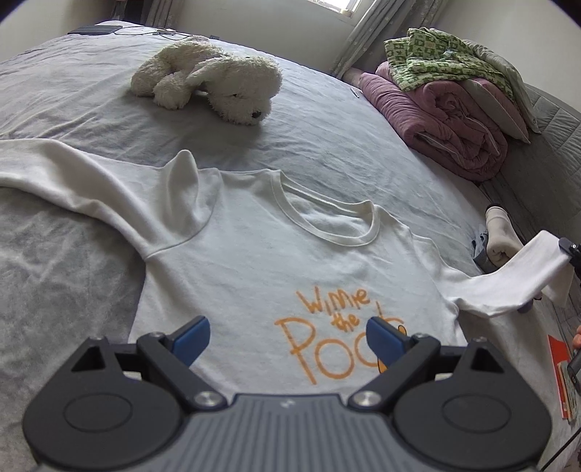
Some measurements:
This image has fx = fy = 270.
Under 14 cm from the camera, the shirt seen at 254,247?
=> no
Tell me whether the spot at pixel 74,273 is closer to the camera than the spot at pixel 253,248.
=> yes
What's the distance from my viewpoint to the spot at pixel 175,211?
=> About 22.5 cm from the camera.
